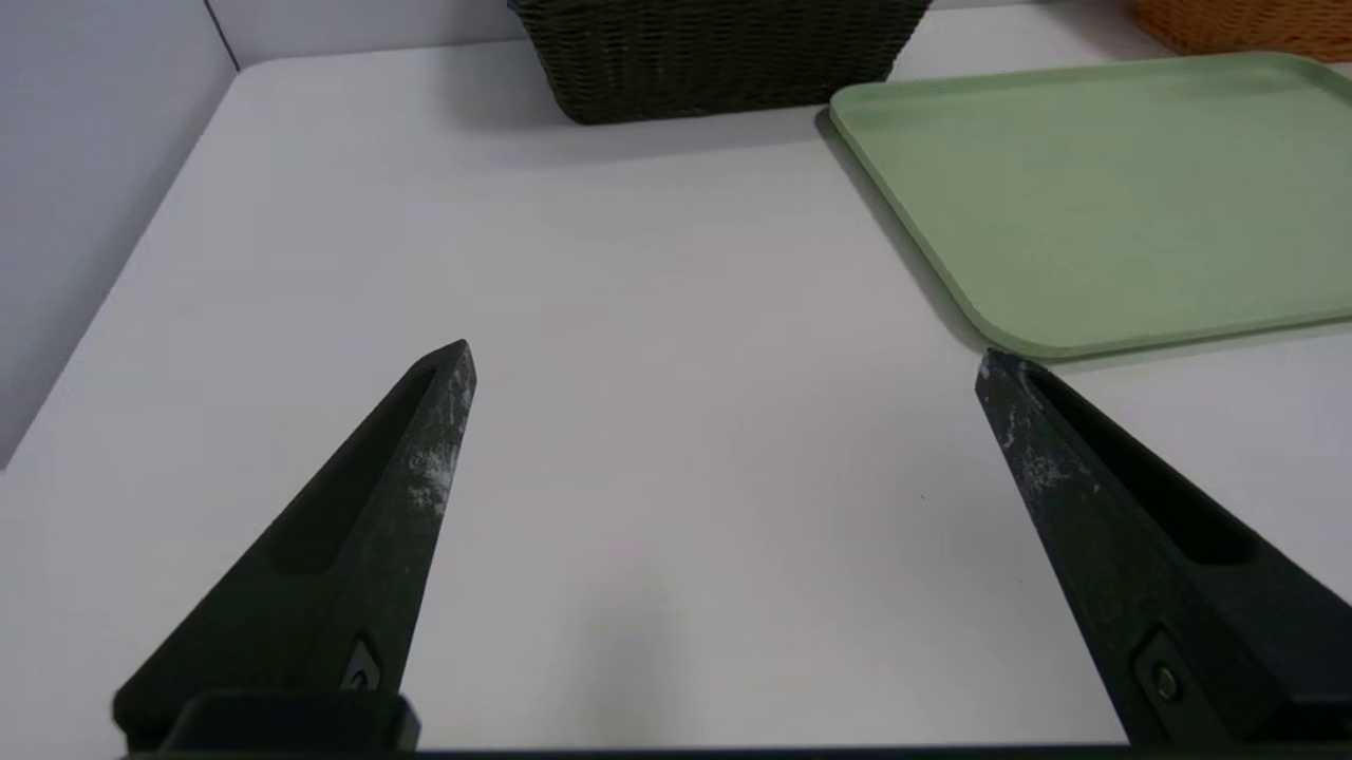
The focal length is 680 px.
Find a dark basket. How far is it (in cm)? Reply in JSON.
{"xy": [650, 59], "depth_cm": 42.9}
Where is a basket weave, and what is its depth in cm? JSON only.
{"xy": [1195, 33], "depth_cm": 53.3}
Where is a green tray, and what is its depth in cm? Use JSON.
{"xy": [1120, 196], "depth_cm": 39.4}
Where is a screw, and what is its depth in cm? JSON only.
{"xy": [1166, 682], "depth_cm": 7.7}
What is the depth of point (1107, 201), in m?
0.392
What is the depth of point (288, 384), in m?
0.306
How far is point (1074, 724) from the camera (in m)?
0.206
